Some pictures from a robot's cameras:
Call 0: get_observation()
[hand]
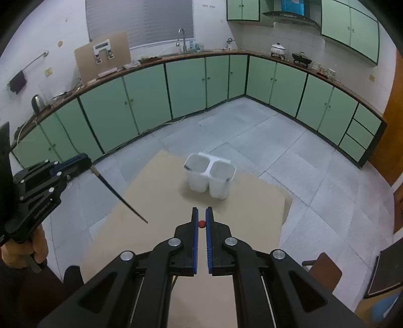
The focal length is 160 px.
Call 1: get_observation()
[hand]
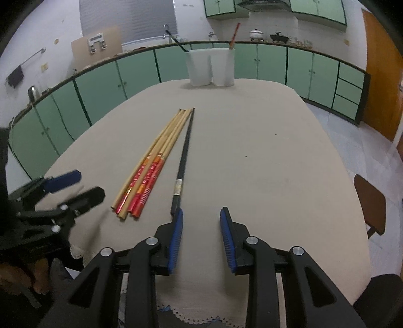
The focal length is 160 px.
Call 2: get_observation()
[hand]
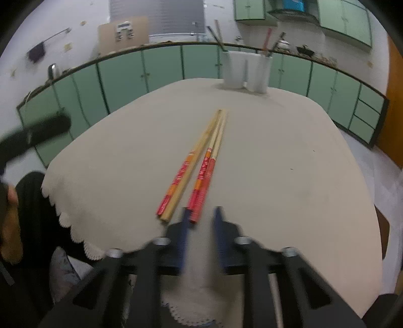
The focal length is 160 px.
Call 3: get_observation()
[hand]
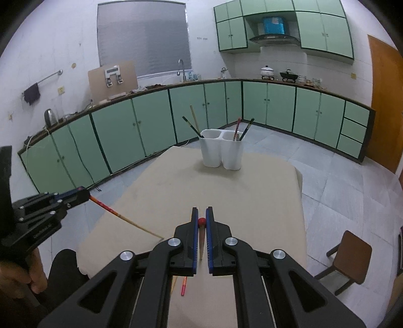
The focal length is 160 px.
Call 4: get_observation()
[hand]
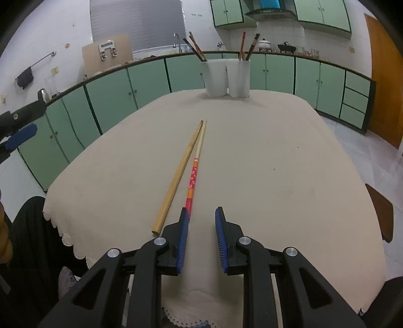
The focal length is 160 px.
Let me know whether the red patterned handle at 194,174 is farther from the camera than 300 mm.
no
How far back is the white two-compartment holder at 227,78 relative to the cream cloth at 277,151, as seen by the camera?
205 mm
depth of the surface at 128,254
71 mm
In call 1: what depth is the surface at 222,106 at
301 mm
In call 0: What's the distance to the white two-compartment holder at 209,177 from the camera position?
441 mm
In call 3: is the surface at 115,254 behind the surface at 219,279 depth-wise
yes
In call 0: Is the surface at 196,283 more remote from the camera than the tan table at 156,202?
no
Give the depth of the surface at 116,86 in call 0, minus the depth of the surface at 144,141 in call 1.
839 mm
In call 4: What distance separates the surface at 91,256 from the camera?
112 mm
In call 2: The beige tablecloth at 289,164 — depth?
174 mm
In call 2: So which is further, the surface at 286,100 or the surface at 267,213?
the surface at 286,100
